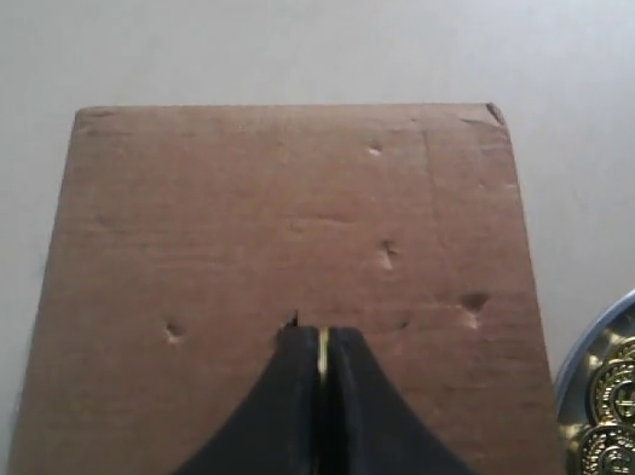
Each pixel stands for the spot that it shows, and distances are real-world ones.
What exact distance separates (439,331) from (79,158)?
0.378 ft

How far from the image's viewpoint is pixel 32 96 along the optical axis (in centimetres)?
31.5

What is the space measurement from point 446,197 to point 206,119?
0.250 ft

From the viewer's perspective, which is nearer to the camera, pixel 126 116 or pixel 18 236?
pixel 126 116

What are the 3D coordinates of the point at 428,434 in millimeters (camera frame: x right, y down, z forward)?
(15, 26, 81)

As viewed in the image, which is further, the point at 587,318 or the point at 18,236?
the point at 18,236

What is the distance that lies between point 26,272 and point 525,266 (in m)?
0.224

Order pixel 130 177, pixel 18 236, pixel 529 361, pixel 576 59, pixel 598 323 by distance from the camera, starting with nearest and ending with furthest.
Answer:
pixel 529 361 < pixel 130 177 < pixel 598 323 < pixel 18 236 < pixel 576 59

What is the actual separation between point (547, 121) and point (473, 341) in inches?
7.18

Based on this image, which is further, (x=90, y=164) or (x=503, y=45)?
(x=503, y=45)

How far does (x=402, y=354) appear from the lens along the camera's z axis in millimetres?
153

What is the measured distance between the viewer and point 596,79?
304mm

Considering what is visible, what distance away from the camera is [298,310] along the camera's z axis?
15.8cm

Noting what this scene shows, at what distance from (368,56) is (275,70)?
5.1cm

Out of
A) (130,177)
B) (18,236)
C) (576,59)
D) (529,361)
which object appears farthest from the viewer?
(576,59)

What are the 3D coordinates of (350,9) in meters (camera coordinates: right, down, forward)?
(0.018, -0.128, 0.328)

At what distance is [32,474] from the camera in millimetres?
146

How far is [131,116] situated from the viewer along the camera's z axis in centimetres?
18.3

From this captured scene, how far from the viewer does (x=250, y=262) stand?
0.163 metres

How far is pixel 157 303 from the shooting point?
0.527 ft

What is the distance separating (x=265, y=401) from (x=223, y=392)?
0.222ft

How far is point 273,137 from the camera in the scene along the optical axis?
0.583ft

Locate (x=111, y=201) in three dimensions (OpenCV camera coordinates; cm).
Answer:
(-5.9, -1.1, 17.2)
